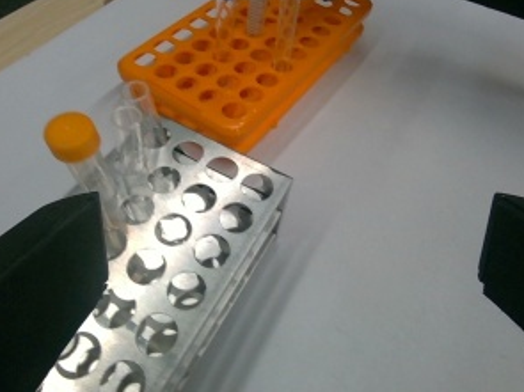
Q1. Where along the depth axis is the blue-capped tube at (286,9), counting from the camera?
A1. 0.281m

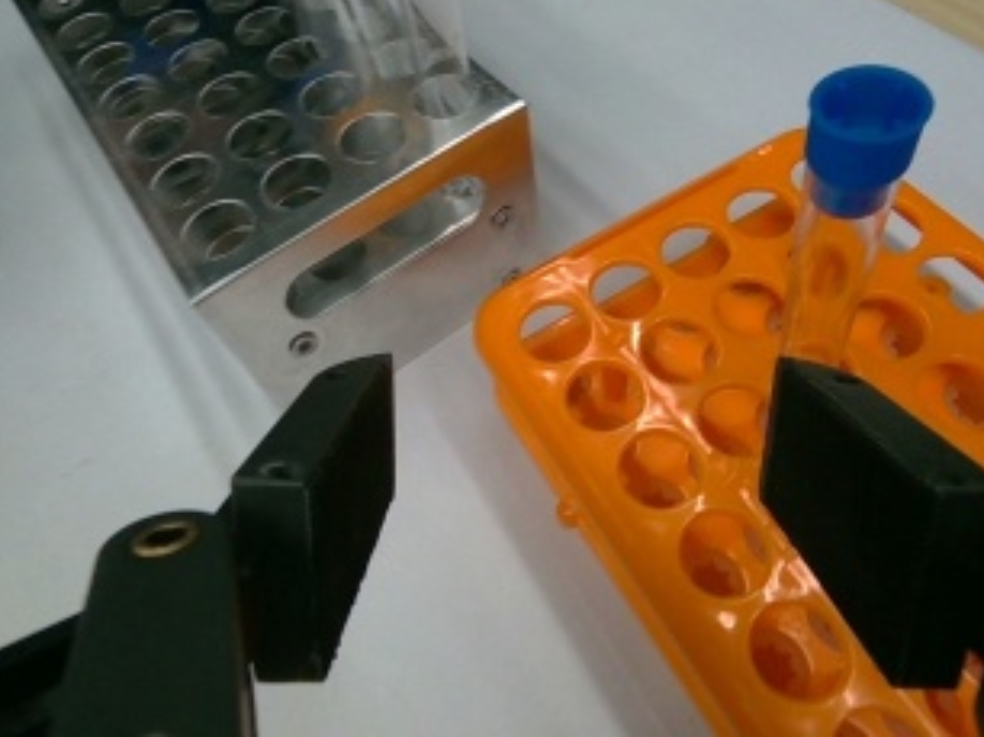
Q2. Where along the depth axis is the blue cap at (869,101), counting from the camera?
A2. 0.102m

